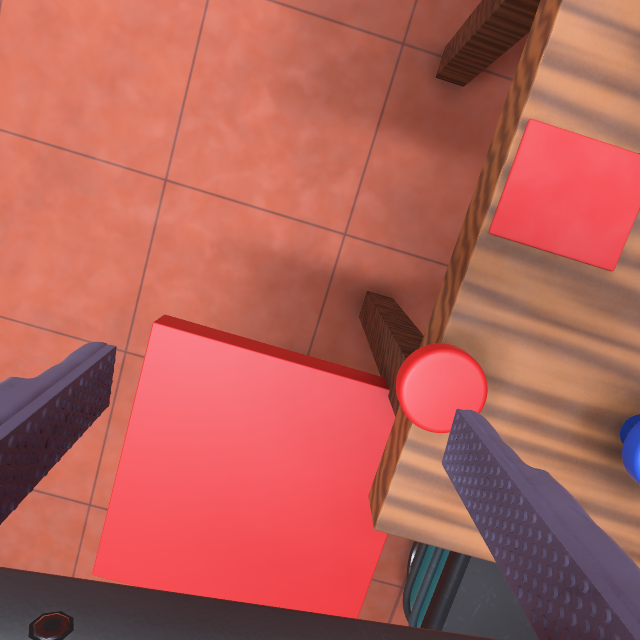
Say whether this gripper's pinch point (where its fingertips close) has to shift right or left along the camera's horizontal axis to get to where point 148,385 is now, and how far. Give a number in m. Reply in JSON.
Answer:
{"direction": "left", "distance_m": 0.198}

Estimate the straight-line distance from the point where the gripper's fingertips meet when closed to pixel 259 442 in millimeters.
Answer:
494

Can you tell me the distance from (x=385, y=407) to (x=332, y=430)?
2.85 inches

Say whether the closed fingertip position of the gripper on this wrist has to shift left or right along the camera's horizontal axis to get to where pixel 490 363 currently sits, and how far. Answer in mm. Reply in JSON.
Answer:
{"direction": "right", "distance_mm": 133}

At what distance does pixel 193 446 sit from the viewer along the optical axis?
0.681 m

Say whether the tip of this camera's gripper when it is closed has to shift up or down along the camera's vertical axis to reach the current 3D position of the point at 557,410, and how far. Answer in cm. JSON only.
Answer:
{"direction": "down", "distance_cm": 3.2}

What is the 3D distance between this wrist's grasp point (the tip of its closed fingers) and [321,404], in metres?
0.471

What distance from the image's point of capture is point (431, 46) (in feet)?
3.440

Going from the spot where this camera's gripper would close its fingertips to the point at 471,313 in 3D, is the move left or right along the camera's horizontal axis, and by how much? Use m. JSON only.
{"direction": "right", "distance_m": 0.117}

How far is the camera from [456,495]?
1.311ft

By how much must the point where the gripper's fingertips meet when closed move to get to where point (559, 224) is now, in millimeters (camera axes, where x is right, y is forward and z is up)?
(171, 150, 96)

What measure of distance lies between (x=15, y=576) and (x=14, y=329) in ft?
4.123

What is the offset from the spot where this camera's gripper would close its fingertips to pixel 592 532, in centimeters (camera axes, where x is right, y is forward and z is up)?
(8.0, -7.3, -1.9)

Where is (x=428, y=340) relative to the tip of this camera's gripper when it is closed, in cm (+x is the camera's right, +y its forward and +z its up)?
(9.5, 20.2, 1.8)

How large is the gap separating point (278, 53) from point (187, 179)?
11.95 inches

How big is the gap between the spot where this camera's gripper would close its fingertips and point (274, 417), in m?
0.478

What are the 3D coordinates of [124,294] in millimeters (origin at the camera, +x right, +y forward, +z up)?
(-415, 1147, 54)

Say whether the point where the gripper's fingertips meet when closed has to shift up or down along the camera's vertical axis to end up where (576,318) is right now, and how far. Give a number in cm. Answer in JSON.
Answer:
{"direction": "up", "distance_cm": 3.4}

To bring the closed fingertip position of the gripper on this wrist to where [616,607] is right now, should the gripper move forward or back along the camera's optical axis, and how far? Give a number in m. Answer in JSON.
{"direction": "back", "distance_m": 0.099}

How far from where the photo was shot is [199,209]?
1111mm
